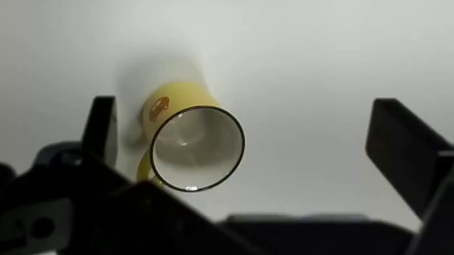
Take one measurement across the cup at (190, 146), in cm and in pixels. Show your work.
Actual size ≈ 11.4 cm
Opposite edges: (188, 192), (195, 82)
Size in pixels = sqrt((195 - 188)^2 + (192 - 82)^2) = 110 px
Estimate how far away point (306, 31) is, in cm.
54.2
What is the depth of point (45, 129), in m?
0.519
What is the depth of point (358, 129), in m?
0.601
